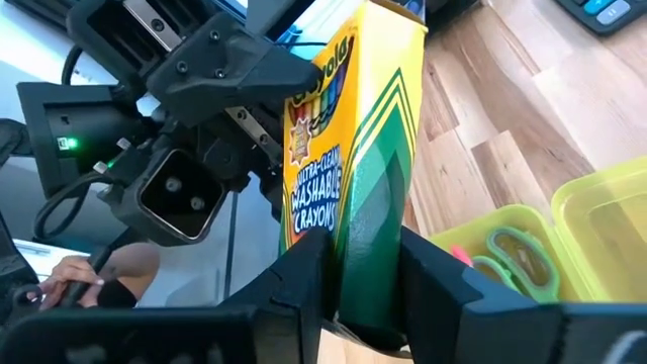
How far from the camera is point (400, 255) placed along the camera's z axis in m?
0.089

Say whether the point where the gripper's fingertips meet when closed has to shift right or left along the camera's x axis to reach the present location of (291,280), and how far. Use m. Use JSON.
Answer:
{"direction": "left", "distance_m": 0.018}

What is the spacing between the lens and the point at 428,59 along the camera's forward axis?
47.7 centimetres

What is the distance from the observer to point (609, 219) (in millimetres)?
265

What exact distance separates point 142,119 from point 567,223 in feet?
1.088

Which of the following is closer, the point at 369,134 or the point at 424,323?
the point at 424,323

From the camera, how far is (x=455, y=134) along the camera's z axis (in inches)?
15.71

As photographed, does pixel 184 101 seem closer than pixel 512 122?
Yes

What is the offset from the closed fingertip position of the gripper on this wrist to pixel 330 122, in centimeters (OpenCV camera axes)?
(-1.1, -3.9, 0.3)

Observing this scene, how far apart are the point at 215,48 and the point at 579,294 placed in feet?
0.993

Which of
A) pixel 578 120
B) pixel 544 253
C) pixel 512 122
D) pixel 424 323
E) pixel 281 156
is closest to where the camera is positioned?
pixel 424 323

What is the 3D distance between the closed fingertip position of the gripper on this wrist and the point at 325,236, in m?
0.019

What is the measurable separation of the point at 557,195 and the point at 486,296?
0.896 feet

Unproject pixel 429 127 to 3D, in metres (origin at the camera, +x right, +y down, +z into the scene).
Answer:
(0.130, -0.073, 0.430)

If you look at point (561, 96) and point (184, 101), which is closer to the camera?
point (184, 101)

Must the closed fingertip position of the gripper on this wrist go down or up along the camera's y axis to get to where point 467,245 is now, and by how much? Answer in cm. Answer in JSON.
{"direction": "down", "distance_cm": 4.4}

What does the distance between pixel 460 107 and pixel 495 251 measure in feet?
0.619

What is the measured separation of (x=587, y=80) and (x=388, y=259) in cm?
34.9

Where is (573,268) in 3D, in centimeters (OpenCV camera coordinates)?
(19.0, 6.6, 25.3)

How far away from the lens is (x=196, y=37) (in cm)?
13.3

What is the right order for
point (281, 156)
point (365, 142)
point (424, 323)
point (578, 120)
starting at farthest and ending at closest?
point (578, 120) → point (281, 156) → point (365, 142) → point (424, 323)

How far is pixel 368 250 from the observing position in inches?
3.52

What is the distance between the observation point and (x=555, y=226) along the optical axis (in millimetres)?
272

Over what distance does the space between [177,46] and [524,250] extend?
30.3 cm

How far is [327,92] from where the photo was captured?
119mm

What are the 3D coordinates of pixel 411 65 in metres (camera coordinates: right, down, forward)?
(0.026, -0.037, 0.102)

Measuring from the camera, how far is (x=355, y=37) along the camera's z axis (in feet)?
0.340
